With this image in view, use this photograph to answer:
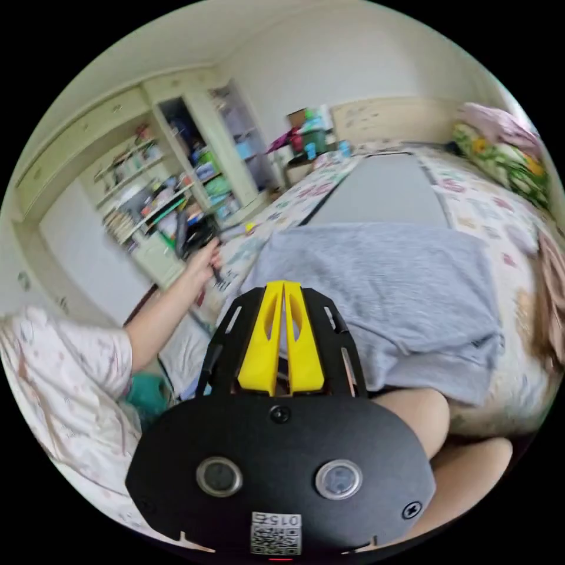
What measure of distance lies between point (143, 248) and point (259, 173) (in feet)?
9.229

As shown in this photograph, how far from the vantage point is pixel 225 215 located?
9.808ft

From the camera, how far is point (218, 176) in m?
2.618

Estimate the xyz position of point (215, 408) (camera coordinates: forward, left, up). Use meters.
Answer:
(0.045, 0.023, -0.040)

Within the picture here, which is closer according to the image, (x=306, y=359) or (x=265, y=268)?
(x=306, y=359)

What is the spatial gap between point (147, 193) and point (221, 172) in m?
1.428

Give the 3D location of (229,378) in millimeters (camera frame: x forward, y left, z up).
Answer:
(61, 22, -37)

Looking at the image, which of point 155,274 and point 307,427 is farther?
point 155,274

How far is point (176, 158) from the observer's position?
1979 mm

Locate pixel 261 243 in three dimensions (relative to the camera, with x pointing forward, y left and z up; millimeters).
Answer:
(806, 109, 225)

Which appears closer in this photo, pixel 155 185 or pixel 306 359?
pixel 306 359

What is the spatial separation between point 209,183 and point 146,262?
1.788 m

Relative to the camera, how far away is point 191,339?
31.10 inches

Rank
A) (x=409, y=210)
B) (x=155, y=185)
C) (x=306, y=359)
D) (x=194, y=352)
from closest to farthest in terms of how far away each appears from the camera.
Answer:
(x=306, y=359) → (x=409, y=210) → (x=194, y=352) → (x=155, y=185)

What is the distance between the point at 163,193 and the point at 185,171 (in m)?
0.549

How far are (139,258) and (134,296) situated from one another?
108.6cm

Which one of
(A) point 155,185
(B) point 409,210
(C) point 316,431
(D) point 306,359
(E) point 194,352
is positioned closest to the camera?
(C) point 316,431

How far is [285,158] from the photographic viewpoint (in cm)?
233.3

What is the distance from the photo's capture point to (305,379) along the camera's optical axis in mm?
61

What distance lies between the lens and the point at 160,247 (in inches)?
91.10

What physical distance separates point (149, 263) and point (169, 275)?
0.435m

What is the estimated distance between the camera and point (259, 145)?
263.5 centimetres

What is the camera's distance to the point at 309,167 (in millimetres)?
2141
